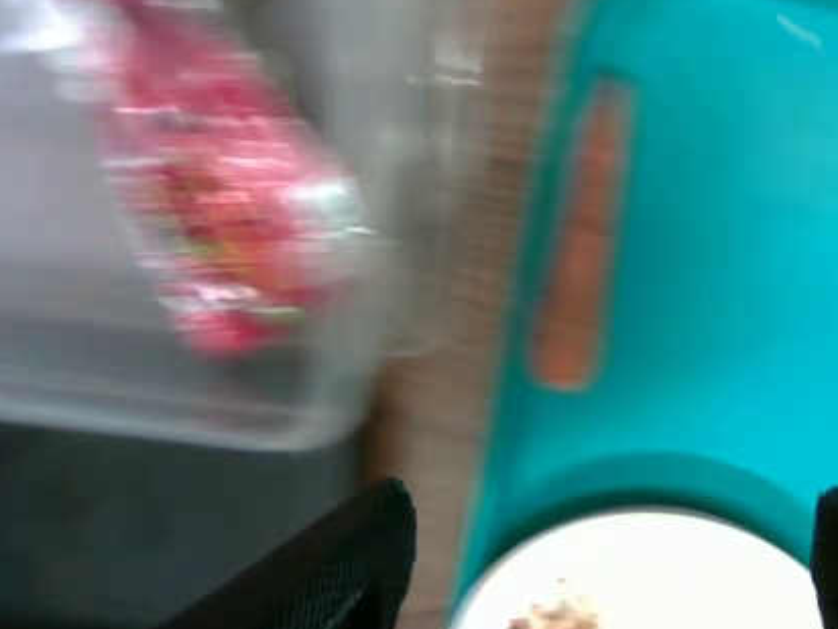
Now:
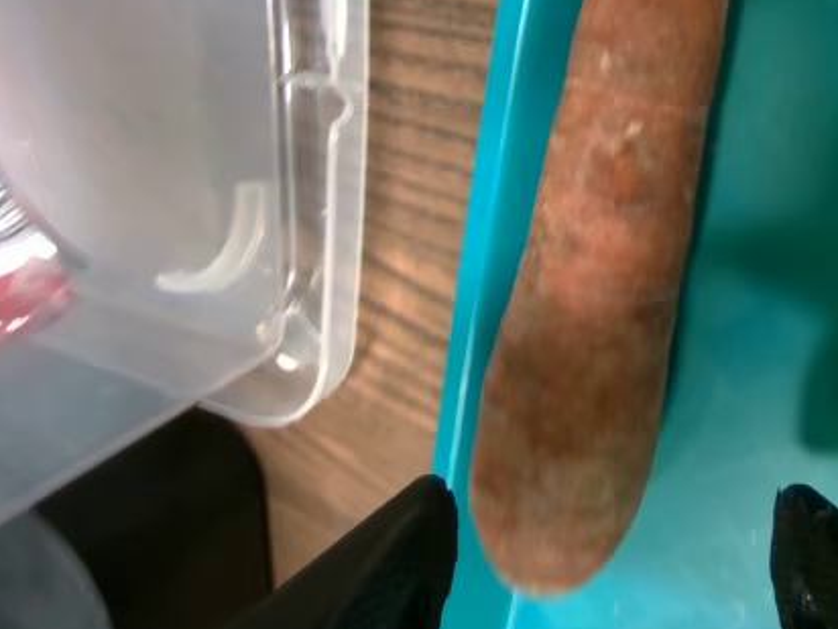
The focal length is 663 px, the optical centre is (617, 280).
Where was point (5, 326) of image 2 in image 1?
[205, 331]
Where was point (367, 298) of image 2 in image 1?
[446, 288]
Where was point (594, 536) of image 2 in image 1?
[582, 354]
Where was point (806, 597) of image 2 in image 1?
on the gripper
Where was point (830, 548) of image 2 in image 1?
on the gripper
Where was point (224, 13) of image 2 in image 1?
[380, 160]
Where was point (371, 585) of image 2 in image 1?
on the gripper
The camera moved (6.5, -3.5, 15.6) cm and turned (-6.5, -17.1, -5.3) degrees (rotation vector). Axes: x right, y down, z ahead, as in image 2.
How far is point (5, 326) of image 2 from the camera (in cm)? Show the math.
Match in image 1: (205, 331)
Lens distortion: too large to triangulate
Depth ≈ 16.0 cm
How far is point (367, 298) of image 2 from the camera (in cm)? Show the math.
Match in image 1: (446, 288)
Lens distortion: small
Corrected for the turn = (446, 288) rotated by (6.5, 17.1, 5.3) degrees = (651, 207)
Shift in x = 651 - 367 = 284 px
Pixels from centre = 651 - 617 = 34 px
Depth = (focal length · move right - pixels from centre · move ahead) / shift = (663 · 6.5 - 34 · 15.6) / 284 = (4309.5 - 530.4) / 284 = 3779.1 / 284 = 13.3 cm
